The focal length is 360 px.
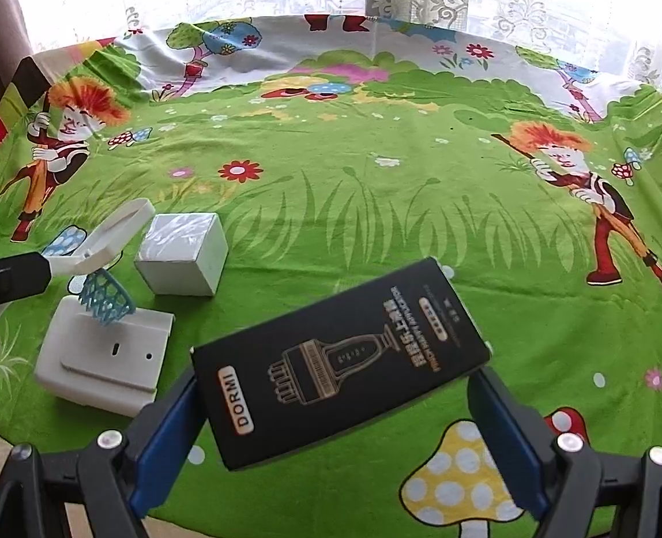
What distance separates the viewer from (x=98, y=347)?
0.521ft

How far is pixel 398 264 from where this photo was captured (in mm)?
221

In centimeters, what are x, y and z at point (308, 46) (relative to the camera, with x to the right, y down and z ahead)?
(-3.7, -34.7, 47.6)

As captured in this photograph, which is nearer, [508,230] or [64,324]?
[64,324]

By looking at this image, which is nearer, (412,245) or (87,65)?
(412,245)

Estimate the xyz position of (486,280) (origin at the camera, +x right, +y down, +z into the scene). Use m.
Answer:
(0.099, 0.007, 0.211)

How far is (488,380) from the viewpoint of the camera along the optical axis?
96 mm

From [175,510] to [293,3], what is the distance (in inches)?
25.94

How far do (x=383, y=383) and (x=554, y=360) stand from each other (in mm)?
144

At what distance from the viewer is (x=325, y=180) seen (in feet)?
0.91

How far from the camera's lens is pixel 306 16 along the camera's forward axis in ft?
1.54

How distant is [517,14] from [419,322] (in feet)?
1.98

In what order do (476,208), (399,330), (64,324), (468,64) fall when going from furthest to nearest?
(468,64) → (476,208) → (64,324) → (399,330)

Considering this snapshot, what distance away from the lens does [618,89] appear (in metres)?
0.35

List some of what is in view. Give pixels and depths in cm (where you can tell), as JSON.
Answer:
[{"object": "black DORMI box", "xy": [337, 360], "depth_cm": 9.4}, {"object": "green cartoon tablecloth", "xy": [394, 199], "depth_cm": 26.1}, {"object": "white base block", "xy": [106, 360], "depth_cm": 15.6}, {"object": "blue net", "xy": [109, 297]}, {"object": "white cube box", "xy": [184, 254], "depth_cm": 18.4}]

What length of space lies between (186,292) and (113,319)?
51mm

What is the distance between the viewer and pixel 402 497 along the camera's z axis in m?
0.13

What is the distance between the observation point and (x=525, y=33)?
1.419 ft
